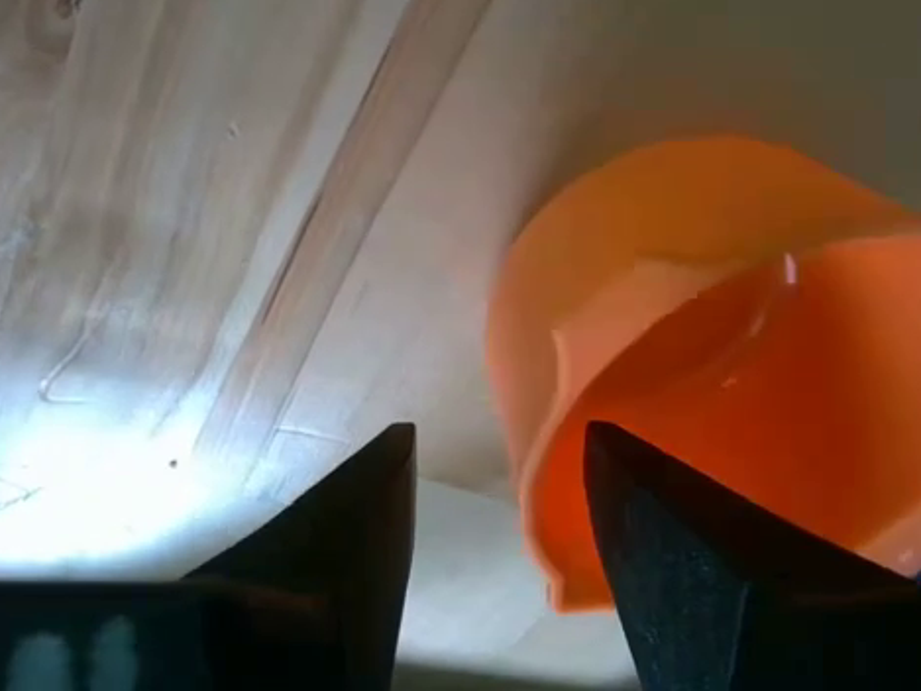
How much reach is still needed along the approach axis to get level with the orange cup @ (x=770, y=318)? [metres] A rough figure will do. About 0.04 m, forward only.
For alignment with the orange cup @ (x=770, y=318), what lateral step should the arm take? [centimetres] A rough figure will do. Roughly 6 cm right.
